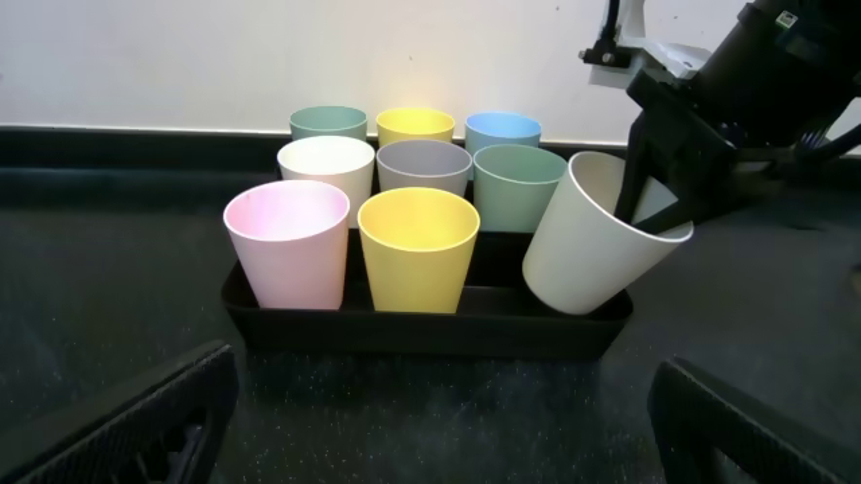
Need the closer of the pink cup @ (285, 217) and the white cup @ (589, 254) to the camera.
white cup
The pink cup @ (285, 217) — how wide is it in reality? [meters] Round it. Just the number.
0.07
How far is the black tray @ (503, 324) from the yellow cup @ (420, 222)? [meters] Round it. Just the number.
0.09
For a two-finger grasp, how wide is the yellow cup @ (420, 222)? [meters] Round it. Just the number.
0.06
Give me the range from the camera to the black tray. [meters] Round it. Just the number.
0.27
